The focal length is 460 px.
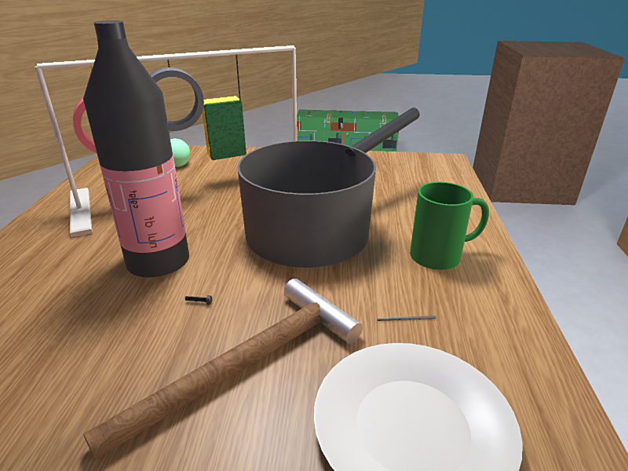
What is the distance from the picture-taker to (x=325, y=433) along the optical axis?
40.2cm

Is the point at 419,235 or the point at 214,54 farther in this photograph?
the point at 214,54

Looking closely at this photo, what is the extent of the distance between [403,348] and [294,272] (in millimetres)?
202

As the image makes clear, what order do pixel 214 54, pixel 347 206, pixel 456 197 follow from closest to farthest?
pixel 347 206 → pixel 456 197 → pixel 214 54

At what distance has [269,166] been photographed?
748 millimetres

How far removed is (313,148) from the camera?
0.756 metres

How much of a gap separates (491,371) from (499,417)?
0.232 feet

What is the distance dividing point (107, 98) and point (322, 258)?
1.079ft

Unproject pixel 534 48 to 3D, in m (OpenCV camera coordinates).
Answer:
(1.043, -0.883, 2.169)

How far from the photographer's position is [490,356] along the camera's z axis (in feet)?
1.646

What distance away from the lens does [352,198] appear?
0.610 m

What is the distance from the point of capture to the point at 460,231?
2.014ft

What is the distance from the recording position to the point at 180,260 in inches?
25.13

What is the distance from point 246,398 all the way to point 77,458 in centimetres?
15.2

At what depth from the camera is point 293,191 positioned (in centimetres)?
79.1

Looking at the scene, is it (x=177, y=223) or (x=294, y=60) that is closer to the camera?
(x=177, y=223)

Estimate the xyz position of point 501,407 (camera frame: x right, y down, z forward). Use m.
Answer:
(0.173, 0.160, 0.426)

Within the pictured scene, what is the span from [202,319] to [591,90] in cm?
217.0

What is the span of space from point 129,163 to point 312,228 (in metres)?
0.237

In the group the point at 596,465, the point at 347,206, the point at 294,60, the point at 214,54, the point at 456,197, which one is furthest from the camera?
the point at 294,60

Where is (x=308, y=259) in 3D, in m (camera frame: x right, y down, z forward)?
(-0.007, 0.033, 0.637)

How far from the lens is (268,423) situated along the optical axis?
42.9 cm
